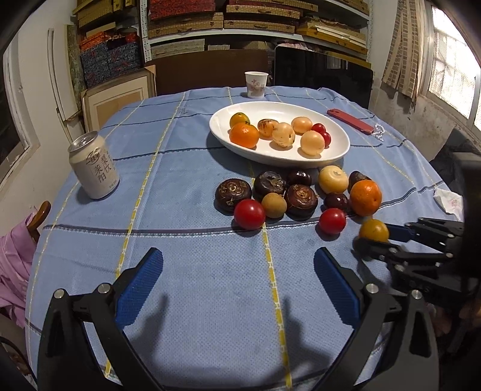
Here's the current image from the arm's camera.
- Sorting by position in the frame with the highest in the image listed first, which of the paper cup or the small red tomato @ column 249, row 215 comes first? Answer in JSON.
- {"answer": "the paper cup"}
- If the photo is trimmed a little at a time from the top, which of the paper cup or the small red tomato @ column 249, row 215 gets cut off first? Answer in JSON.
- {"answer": "the paper cup"}
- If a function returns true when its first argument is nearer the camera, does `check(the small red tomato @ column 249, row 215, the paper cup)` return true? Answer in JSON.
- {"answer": "yes"}
